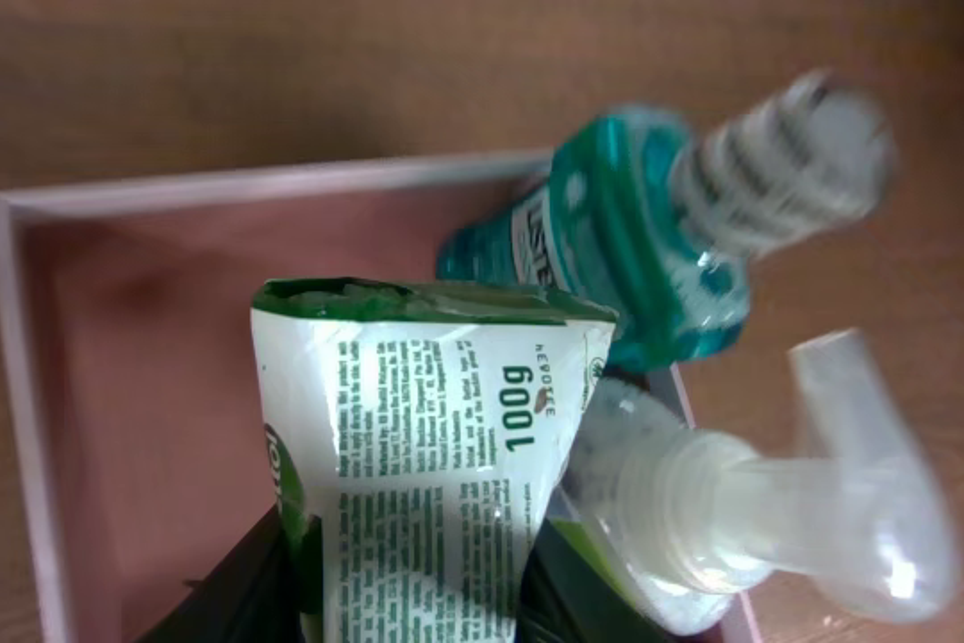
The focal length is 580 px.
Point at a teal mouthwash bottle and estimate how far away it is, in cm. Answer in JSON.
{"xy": [663, 204], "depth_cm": 15.1}
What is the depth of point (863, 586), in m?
0.109
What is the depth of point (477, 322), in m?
0.068
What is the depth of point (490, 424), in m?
0.069
